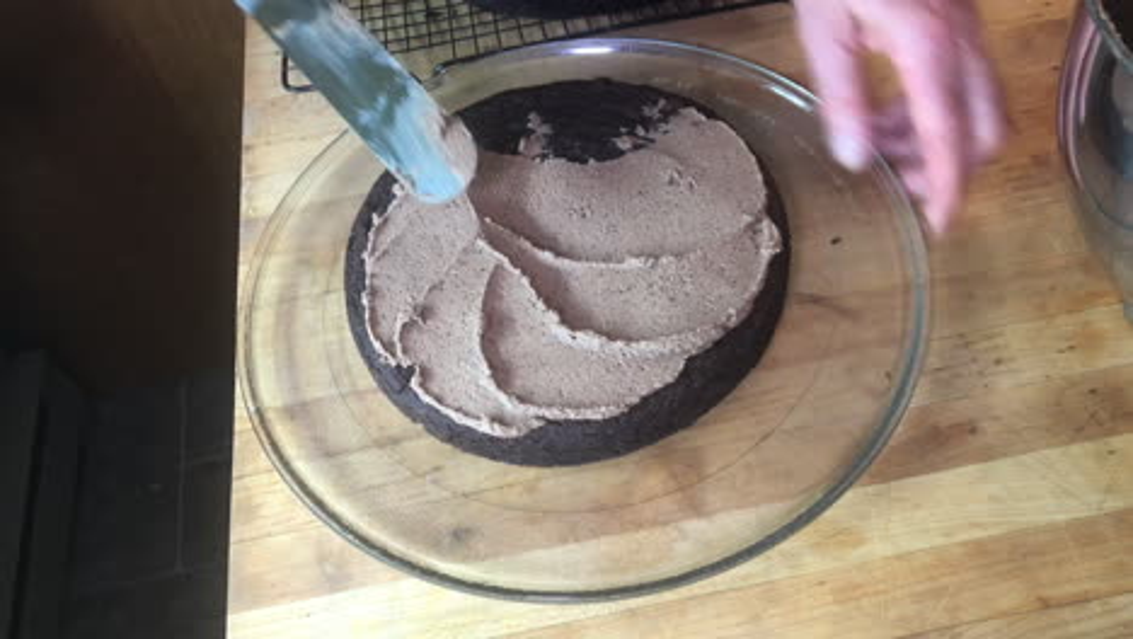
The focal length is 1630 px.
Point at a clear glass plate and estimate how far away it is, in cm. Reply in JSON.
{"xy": [652, 485], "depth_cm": 76.3}
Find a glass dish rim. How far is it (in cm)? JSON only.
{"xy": [659, 584], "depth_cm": 72.1}
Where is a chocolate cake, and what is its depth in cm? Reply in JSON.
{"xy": [574, 274], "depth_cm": 79.2}
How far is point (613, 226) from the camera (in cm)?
81.1
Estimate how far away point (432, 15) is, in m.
0.95
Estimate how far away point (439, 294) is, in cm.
79.3
